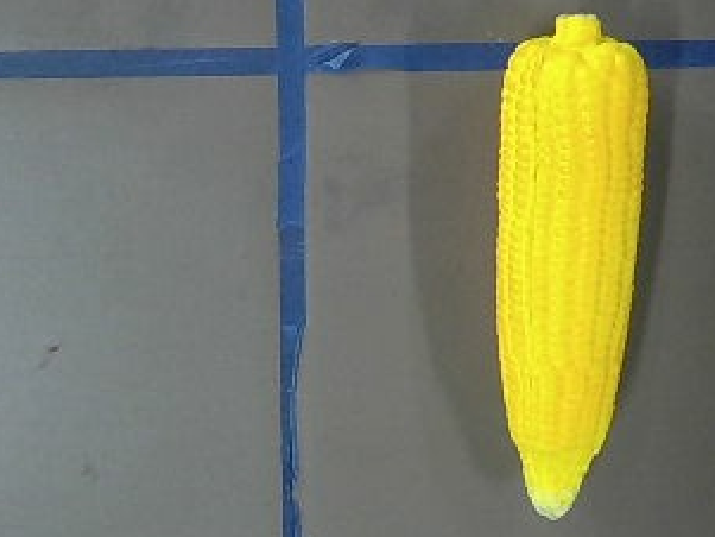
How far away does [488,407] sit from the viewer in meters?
0.439

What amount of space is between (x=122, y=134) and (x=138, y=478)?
5.49 inches

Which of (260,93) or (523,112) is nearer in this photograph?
(523,112)

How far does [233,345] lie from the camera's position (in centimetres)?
42.7

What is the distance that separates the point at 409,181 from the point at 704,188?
112 millimetres

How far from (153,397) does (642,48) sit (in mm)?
229

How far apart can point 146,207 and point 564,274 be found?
0.511 ft

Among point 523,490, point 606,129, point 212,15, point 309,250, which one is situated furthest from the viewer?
point 523,490

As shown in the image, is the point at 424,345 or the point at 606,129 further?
the point at 424,345

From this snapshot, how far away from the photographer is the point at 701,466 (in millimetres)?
450

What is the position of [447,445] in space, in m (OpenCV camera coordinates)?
(0.036, 0.071, 0.443)

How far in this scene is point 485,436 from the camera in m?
0.443

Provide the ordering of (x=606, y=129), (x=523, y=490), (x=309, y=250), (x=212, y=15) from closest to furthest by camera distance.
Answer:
1. (x=606, y=129)
2. (x=212, y=15)
3. (x=309, y=250)
4. (x=523, y=490)

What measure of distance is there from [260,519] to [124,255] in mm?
122

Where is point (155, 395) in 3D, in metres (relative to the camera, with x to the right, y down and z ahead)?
(-0.079, 0.050, 0.432)

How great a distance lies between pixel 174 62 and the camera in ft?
1.300

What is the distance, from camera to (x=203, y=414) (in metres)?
0.435

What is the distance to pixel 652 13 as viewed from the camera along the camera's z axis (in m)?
0.398

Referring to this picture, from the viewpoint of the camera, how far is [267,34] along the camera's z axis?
0.395 meters

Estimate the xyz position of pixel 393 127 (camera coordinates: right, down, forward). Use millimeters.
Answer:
(13, -53, 406)

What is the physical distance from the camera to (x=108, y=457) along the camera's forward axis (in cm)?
43.9

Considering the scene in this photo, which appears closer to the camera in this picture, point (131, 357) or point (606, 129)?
point (606, 129)

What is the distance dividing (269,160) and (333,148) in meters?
0.024
